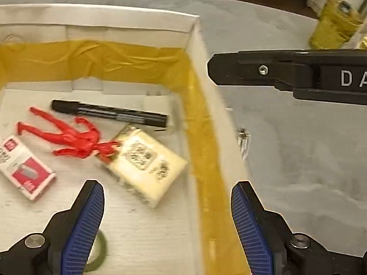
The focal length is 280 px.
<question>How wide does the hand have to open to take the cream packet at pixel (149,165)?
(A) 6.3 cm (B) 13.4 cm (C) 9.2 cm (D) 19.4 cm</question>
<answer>(A) 6.3 cm</answer>
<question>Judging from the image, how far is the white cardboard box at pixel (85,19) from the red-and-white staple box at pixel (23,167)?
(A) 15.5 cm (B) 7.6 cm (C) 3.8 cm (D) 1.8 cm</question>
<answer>(A) 15.5 cm</answer>
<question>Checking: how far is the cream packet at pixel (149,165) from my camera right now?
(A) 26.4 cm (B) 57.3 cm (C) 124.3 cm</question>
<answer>(A) 26.4 cm</answer>
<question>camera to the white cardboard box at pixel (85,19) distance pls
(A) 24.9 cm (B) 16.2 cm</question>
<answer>(A) 24.9 cm</answer>
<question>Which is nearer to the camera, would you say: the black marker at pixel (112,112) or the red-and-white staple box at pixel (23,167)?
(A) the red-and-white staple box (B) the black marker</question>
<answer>(A) the red-and-white staple box</answer>
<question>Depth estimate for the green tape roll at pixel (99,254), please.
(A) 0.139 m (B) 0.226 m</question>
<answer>(B) 0.226 m</answer>
